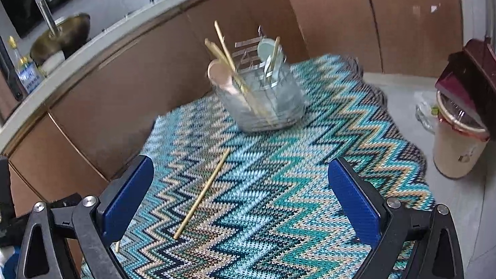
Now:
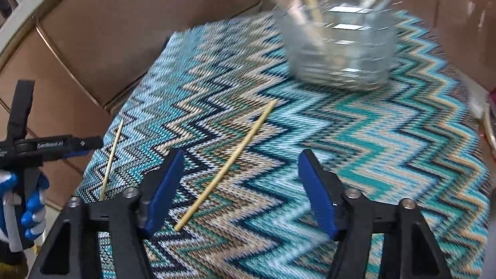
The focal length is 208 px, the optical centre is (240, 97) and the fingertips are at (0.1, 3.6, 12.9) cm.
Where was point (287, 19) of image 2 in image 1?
[226, 94]
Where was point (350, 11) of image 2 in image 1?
[258, 78]
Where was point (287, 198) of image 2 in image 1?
[242, 226]
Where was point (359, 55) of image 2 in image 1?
[274, 104]
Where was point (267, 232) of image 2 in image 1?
[232, 251]
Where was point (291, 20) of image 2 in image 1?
[229, 94]
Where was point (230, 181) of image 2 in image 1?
[205, 223]
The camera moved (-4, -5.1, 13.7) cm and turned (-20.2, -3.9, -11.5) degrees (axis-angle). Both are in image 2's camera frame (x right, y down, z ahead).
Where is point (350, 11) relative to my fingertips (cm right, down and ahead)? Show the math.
Match in image 1: (258, 78)
Lens distortion: too large to triangulate
Depth ≈ 17.0 cm
Right of the camera ≈ 10.8 cm
Down from the camera ≈ -8.5 cm
From the fingertips = (right, down, depth) − fingertips = (10.8, -8.5, 17.0) − (0.1, 3.6, 12.9) = (10.7, -12.1, 4.1) cm
Would the fingertips close on that exact spot? no
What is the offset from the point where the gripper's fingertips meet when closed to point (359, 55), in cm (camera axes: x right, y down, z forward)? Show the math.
Match in image 1: (274, 104)
Lens distortion: too large to triangulate
Depth ≈ 20.1 cm
Right of the camera ≈ 13.3 cm
Down from the camera ≈ -4.7 cm
From the fingertips = (right, down, depth) − fingertips = (13.3, -4.7, 20.1) − (0.1, 3.6, 12.9) = (13.2, -8.3, 7.2) cm
Would the fingertips close on that exact spot? no
